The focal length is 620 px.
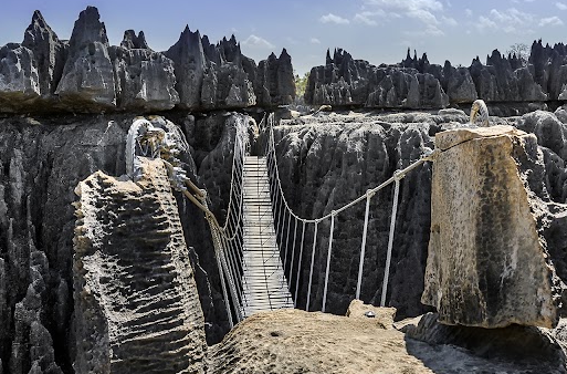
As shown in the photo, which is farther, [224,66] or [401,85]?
[401,85]

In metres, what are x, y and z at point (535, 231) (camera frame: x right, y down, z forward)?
(1.11, 0.20, 2.69)

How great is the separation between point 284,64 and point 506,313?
13525mm

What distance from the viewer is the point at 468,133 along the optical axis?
9.63 feet

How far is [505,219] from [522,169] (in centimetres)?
26

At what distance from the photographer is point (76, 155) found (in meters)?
12.1

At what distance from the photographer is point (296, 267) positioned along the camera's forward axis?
386 inches

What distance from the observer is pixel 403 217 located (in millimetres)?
9460

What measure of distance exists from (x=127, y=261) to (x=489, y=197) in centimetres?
166

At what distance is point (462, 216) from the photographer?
116 inches

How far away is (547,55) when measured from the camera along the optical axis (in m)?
21.6

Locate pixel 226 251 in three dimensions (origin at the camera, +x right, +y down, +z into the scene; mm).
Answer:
(-702, 789, 7565)

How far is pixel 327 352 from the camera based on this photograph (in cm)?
266

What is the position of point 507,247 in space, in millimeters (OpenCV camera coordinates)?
(1018, 273, 2787)

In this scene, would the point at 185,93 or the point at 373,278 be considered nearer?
the point at 373,278

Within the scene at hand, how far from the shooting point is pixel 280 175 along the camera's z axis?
11.2 metres

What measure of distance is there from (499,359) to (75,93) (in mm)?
11038

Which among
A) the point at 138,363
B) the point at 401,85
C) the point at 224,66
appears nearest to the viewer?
the point at 138,363

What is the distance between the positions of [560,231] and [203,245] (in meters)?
9.64

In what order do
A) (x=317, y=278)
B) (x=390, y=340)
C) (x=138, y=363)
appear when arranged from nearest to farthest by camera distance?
(x=138, y=363)
(x=390, y=340)
(x=317, y=278)

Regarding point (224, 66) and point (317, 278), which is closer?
point (317, 278)

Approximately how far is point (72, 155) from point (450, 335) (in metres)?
10.4

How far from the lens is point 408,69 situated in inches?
734
